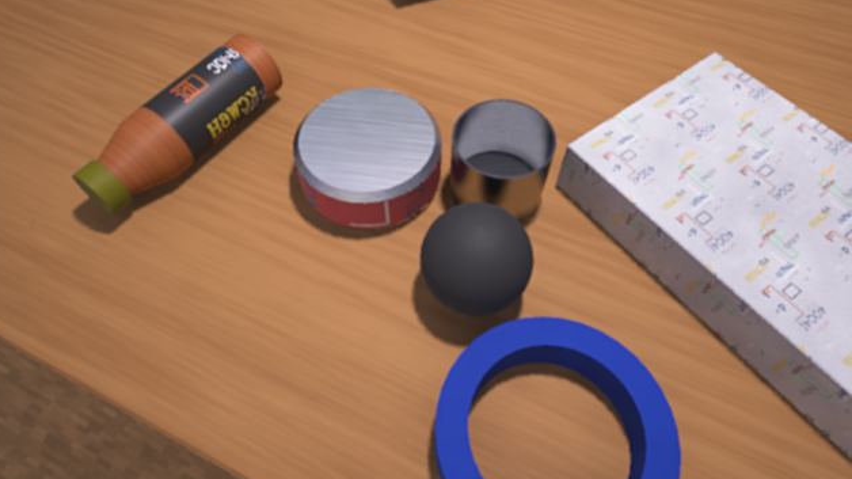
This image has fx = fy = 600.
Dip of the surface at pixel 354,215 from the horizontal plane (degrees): 90
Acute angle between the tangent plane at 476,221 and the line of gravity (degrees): 80
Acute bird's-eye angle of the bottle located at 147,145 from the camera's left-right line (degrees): 55
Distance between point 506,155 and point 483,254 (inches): 4.4
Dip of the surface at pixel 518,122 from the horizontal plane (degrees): 90
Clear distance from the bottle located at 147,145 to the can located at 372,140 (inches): 1.7
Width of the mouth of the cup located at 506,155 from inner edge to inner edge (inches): 2.1
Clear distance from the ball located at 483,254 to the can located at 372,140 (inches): 1.0
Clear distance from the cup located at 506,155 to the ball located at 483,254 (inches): 0.4
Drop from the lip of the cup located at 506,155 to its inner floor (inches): 1.7
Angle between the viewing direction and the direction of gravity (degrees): 31
